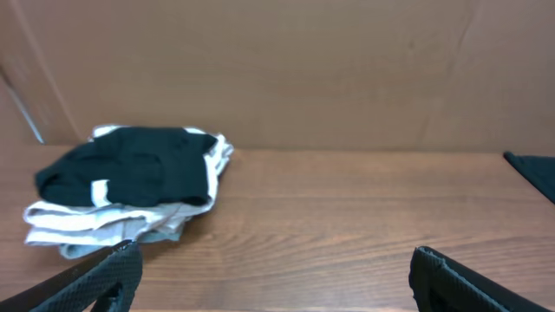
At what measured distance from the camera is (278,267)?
41.8cm

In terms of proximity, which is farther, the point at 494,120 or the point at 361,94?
the point at 494,120

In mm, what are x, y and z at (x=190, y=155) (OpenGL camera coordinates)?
(-134, 2, -430)

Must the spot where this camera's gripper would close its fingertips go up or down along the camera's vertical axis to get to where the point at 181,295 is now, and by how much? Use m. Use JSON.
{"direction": "down", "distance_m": 0.154}

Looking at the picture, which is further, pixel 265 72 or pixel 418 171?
pixel 418 171

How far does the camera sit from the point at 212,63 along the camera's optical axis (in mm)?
549

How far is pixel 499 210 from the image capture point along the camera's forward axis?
532 mm

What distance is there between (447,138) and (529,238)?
0.271 metres

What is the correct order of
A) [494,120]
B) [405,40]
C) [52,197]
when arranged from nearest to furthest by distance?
1. [52,197]
2. [405,40]
3. [494,120]

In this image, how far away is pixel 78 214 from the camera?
0.378 meters

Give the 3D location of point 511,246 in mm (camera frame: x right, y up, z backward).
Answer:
(388, -150, -464)

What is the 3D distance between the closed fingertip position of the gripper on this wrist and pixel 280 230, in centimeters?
39.1

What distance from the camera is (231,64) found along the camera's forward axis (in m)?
0.550

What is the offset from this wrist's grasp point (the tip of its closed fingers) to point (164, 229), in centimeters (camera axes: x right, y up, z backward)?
(-16.3, -7.1, -30.8)

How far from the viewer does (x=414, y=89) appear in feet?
1.944

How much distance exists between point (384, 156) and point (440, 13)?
30.7 cm

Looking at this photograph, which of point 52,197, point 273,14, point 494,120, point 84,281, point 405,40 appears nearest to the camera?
point 84,281

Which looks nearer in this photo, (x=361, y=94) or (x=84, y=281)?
(x=84, y=281)

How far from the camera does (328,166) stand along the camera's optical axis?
62.0 cm

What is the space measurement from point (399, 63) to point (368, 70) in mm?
60

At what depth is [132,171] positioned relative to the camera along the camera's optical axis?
1.258ft

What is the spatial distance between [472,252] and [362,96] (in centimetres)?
34.7

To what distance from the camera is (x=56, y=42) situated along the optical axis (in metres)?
0.522

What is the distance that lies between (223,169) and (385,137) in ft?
1.258

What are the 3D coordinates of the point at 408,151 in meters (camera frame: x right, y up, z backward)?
(0.318, 0.013, -0.685)

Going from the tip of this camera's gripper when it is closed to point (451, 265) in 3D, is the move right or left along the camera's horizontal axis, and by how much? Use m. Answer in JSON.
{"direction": "right", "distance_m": 0.048}

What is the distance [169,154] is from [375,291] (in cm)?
35.8
